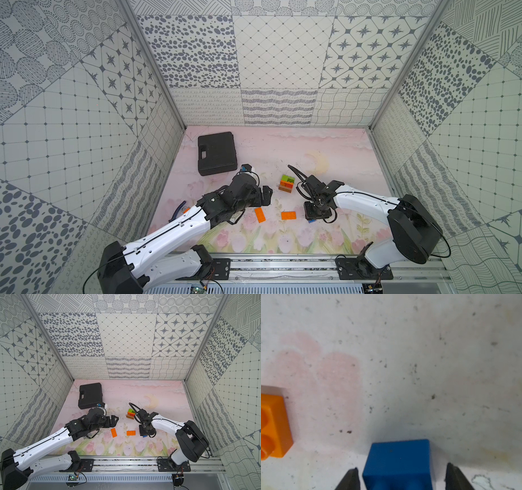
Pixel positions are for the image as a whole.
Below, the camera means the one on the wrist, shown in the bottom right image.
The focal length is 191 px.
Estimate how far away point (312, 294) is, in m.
0.08
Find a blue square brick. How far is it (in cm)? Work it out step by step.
Position in the image: (399, 481)
Opposite edges: (367, 489), (431, 482)
Size in pixels = sqrt((431 - 367)**2 + (489 - 482)**2) = 64 px
Actual size ~ 2.9 cm
Distance = focal length * actual size / size in pixels = 191 * 2.9 / 64 = 8.7 cm
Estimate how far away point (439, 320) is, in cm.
7.7
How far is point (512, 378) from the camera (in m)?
0.08
